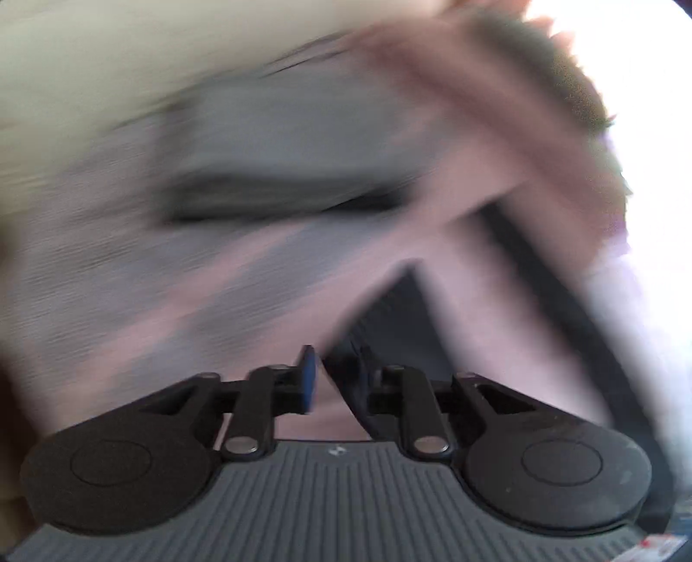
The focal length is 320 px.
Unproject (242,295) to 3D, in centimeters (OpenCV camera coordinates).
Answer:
(-8.7, 1.7, 29.4)

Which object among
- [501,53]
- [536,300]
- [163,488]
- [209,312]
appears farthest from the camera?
[501,53]

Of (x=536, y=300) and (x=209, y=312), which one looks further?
(x=536, y=300)

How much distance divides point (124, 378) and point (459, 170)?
1.657ft

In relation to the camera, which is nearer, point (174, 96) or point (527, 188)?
point (174, 96)

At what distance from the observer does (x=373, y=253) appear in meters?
0.353

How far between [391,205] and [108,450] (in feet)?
1.293

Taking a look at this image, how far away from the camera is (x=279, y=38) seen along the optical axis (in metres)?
0.490

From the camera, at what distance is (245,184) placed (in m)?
0.313

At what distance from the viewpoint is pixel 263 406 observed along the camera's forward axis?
7.7 cm

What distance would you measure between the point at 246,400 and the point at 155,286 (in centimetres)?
25.7

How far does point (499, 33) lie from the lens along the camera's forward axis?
45.5 cm

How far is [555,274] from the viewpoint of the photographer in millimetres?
410

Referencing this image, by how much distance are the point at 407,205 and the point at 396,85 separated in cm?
29.5

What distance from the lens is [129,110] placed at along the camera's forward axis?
363 mm

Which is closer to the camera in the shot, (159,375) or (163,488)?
(163,488)

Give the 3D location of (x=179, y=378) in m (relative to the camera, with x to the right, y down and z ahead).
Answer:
(-0.133, 0.087, 0.243)

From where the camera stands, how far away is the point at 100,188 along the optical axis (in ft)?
1.031

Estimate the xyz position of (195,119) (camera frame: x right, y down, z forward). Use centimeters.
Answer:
(-16.0, -17.8, 31.3)

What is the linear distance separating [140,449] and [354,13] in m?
0.819

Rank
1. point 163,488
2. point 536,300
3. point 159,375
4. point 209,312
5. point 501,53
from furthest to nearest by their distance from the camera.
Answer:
point 501,53 > point 536,300 > point 209,312 > point 159,375 > point 163,488

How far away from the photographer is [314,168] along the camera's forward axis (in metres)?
0.319

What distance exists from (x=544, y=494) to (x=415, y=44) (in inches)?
28.36
